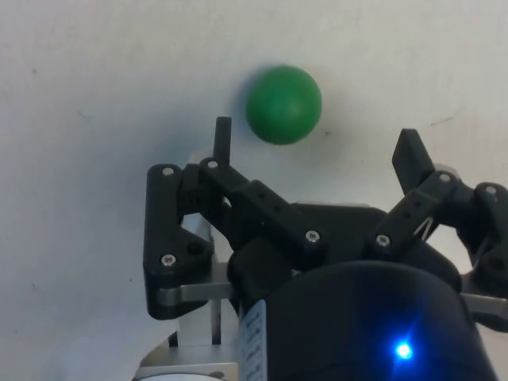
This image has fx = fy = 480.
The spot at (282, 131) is 1.6 inches above the table.
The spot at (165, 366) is 0.7 inches above the table.
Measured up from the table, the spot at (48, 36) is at 0.0 inches.
